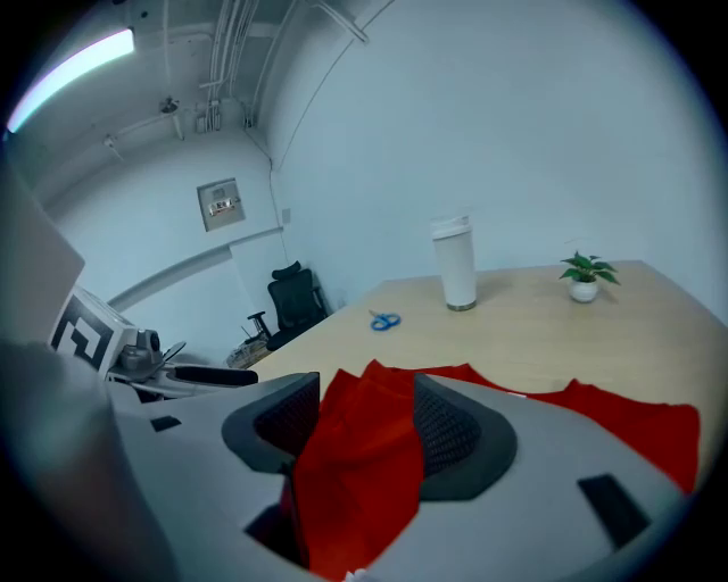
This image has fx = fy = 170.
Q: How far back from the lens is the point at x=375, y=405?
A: 187mm or so.
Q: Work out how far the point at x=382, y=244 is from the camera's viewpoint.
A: Its depth is about 968mm.
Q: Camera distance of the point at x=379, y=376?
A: Roughly 225mm.
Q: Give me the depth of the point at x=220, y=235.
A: About 1467mm from the camera.
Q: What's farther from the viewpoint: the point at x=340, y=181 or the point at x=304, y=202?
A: The point at x=304, y=202, it's more distant.
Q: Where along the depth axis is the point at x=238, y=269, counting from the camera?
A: Maybe 1632mm.
